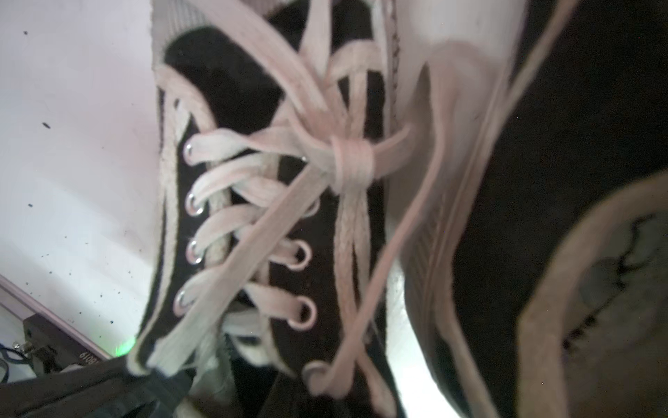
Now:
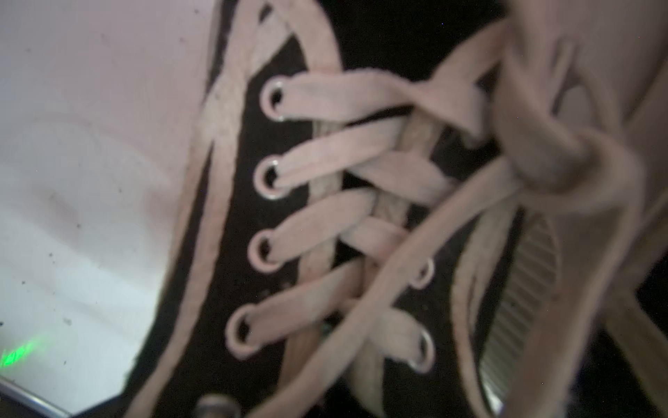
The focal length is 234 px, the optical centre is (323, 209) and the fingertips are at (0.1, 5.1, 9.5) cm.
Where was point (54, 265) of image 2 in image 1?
[132, 279]
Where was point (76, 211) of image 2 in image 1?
[142, 240]
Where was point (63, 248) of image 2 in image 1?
[137, 266]
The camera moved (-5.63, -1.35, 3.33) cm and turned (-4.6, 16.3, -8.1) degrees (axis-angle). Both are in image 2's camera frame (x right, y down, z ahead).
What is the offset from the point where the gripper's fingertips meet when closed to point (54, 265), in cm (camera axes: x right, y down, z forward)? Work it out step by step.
In image 1: (132, 279)
Lens distortion: small, but non-square pixels can throw off triangulation
Depth ~ 11.3 cm
Right of the camera = (x - centre x) * depth / focal length = (54 - 323) * 11.3 / 234 = -13.0 cm
Down from the camera = (y - centre y) * depth / focal length = (265 - 209) * 11.3 / 234 = 2.7 cm
From the fingertips = (right, down, depth) - fingertips = (-13.0, 2.7, 11.3) - (0.1, 5.1, 9.5) = (-13.1, -2.4, 1.8) cm
Between the fingers? no
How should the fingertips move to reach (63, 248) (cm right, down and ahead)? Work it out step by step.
In image 1: (137, 266)
Lens distortion: small, but non-square pixels can throw off triangulation
Depth ~ 11.0 cm
Right of the camera = (x - centre x) * depth / focal length = (63 - 323) * 11.0 / 234 = -12.2 cm
Down from the camera = (y - centre y) * depth / focal length = (248 - 209) * 11.0 / 234 = 1.8 cm
From the fingertips = (right, down, depth) - fingertips = (-12.2, 1.8, 11.0) - (0.1, 5.1, 9.5) = (-12.3, -3.3, 1.5) cm
Between the fingers? no
